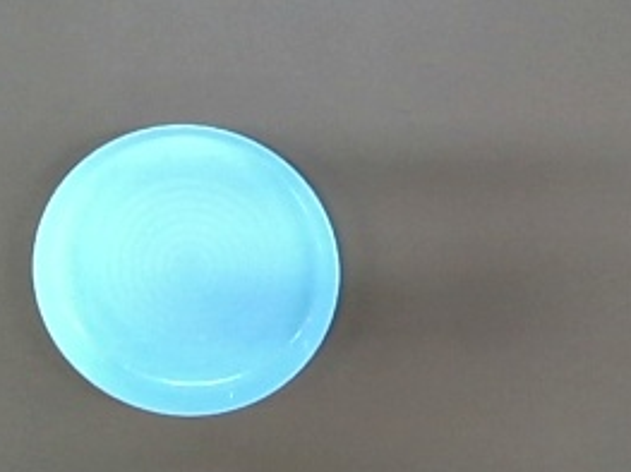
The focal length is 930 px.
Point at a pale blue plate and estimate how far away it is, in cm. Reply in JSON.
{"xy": [185, 252], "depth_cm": 57.8}
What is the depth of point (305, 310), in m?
0.586
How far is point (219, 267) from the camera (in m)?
0.580
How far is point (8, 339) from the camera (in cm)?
58.8
